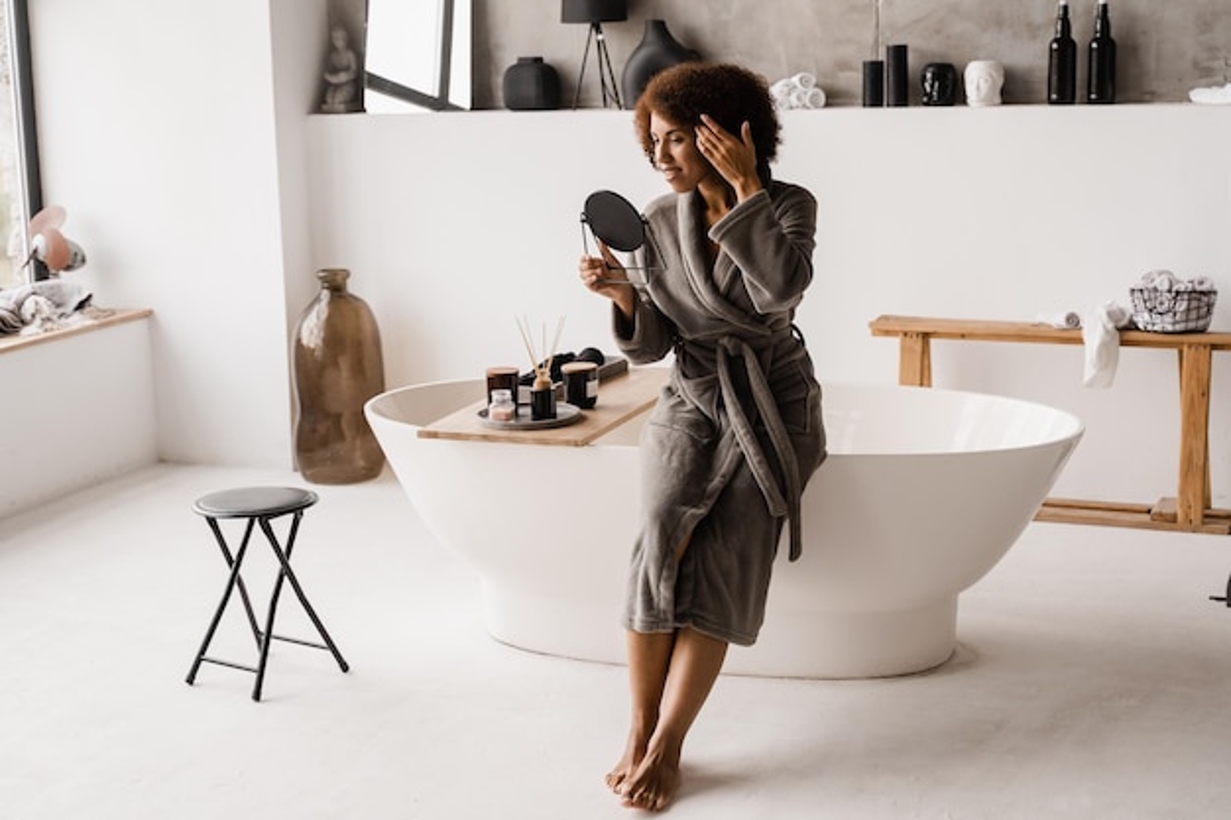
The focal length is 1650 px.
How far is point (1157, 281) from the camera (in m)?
4.863
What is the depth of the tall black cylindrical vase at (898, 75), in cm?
525.0
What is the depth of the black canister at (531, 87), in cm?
564.8
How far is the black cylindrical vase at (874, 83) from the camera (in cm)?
527.7
